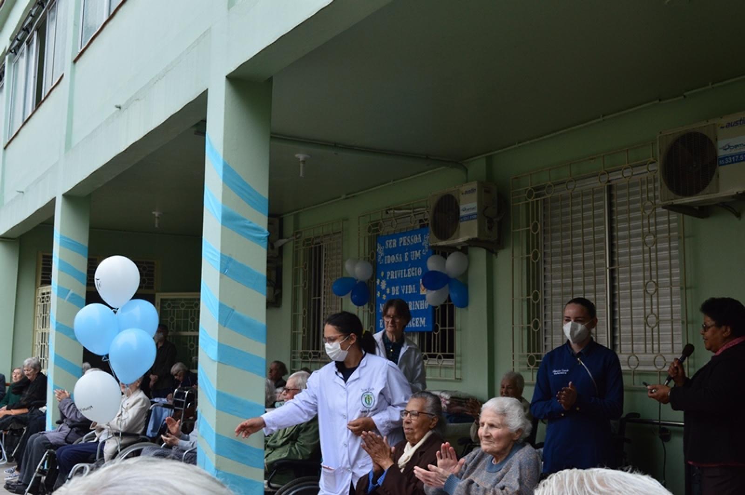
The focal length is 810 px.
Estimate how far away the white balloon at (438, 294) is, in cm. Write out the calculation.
Opposite edges: (426, 300), (449, 293)
Real size ≈ 22.0 cm
Apparent size = sqrt((449 - 426)^2 + (300 - 293)^2) = 24 px
Depth = focal length * real size / apparent size = 810 * 22.0 / 24 = 742.5 cm
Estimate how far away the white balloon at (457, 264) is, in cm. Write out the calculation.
Opposite edges: (457, 251), (457, 278)
Real size ≈ 23.9 cm
Apparent size = 278 - 251 = 27 px
Depth = focal length * real size / apparent size = 810 * 23.9 / 27 = 717.0 cm
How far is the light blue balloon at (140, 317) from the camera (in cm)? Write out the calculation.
Opposite edges: (116, 317), (158, 317)
Real size ≈ 30.8 cm
Apparent size = 158 - 116 = 42 px
Depth = focal length * real size / apparent size = 810 * 30.8 / 42 = 594.0 cm
